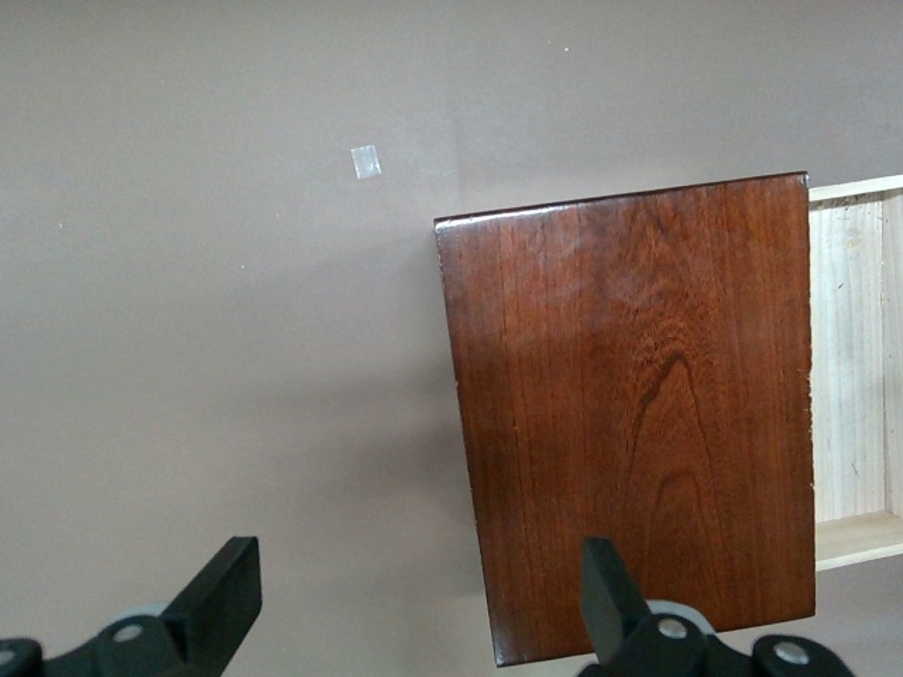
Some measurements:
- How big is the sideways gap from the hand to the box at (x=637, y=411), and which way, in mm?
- Approximately 139 mm right.
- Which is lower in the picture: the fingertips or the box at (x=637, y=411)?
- The fingertips are lower in the picture.
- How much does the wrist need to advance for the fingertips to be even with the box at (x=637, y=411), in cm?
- Estimated 22.5 cm.
